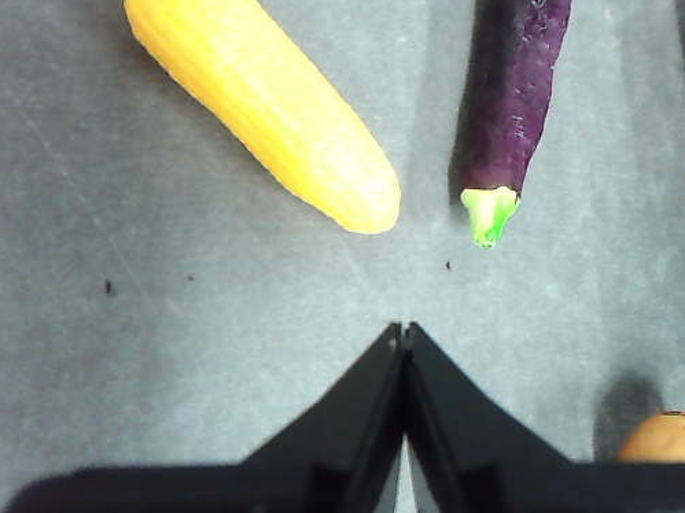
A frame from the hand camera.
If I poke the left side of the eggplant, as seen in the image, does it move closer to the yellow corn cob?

No.

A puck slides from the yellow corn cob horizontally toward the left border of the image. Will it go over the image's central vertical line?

No.

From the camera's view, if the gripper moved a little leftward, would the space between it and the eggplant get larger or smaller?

Larger.

